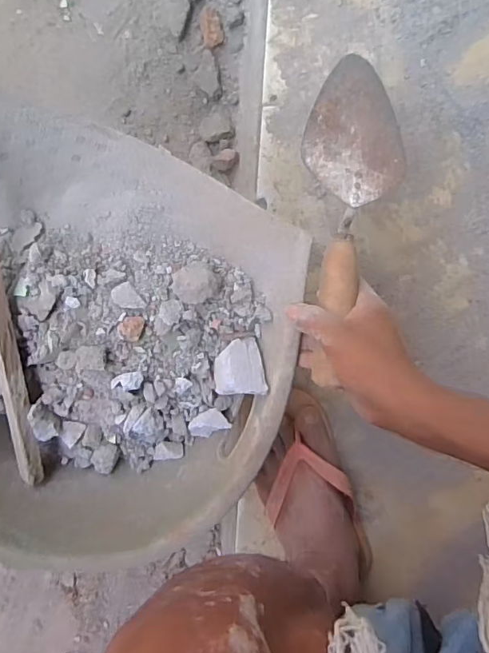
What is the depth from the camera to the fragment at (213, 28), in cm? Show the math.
Edges: (209, 6), (214, 49)
Physical size across the line of sight ≈ 6.5 cm
Size in the image = √((214 − 209)² + (49 − 6)²) = 43 px
Focal length ≈ 480 px
Distance = focal length × physical size ÷ size in the image = 480 × 6.5 ÷ 43 = 72.6 cm
